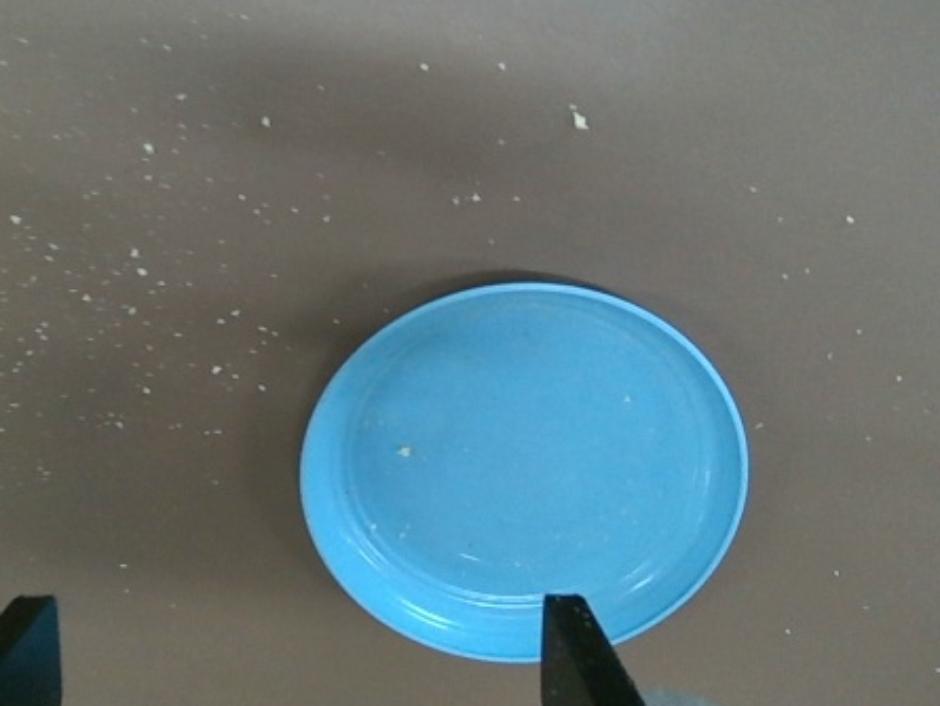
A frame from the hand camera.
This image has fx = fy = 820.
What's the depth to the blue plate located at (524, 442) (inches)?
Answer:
~15 in
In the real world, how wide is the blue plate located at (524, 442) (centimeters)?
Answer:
~19 cm
